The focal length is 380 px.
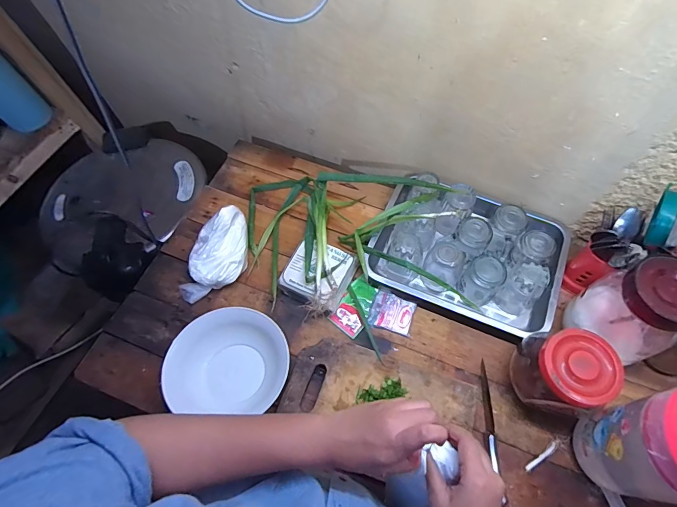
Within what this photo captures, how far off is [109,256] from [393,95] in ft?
2.098

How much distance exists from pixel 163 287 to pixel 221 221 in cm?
17.7

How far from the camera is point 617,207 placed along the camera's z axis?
632mm

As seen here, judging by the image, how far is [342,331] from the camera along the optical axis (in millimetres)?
673

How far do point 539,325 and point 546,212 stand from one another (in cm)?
22.0

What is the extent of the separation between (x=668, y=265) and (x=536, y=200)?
0.828 feet

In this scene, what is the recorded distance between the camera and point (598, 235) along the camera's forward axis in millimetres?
580

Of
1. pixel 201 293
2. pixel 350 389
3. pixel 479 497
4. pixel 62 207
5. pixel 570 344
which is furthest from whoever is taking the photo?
pixel 62 207

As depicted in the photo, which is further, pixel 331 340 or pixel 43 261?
pixel 43 261

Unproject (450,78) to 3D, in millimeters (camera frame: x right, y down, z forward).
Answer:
(179, -277, 597)

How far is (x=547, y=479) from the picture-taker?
21.69 inches

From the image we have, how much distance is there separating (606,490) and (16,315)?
1.637 meters

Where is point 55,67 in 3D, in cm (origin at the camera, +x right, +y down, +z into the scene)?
(-69.3, -45.5, 98.3)

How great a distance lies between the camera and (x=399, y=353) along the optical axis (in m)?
0.651

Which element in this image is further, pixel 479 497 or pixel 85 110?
pixel 85 110

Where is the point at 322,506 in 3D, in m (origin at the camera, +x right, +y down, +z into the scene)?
(-0.015, 0.246, 0.361)

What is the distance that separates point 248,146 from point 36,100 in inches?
24.62

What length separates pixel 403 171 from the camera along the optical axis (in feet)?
2.674

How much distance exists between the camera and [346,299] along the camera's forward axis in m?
0.707

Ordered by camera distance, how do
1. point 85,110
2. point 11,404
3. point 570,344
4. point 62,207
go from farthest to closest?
point 11,404
point 85,110
point 62,207
point 570,344

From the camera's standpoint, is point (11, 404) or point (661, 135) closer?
point (661, 135)

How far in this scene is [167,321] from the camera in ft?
2.299

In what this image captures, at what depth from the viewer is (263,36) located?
2.294ft
